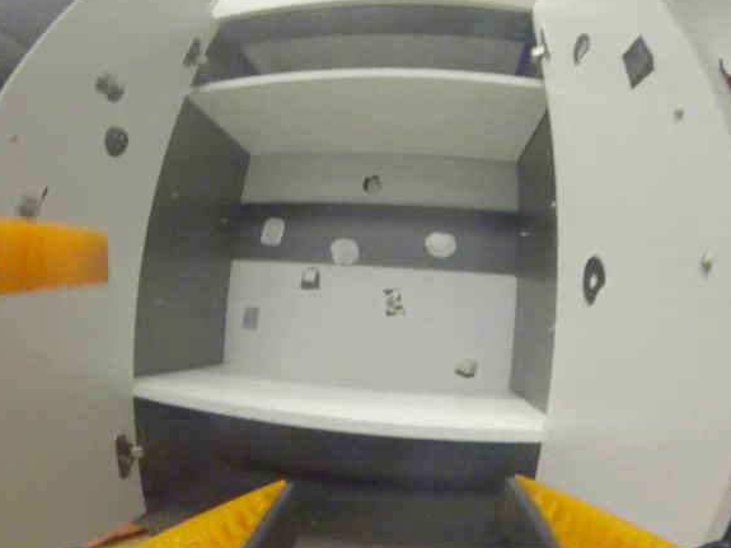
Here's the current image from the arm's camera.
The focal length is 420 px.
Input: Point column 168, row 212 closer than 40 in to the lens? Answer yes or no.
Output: Yes.
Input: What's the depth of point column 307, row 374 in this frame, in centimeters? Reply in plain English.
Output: In camera coordinates, point column 307, row 374 has a depth of 66 cm.
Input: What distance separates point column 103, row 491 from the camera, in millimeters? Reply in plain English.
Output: Point column 103, row 491 appears at a camera distance of 320 mm.
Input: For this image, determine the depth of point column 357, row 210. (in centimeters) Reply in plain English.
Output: The camera sees point column 357, row 210 at a depth of 69 cm.
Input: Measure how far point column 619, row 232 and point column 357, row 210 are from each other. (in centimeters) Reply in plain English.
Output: A straight line from point column 619, row 232 to point column 357, row 210 would be 50 cm long.
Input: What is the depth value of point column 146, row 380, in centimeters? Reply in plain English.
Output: The camera is separated from point column 146, row 380 by 45 cm.
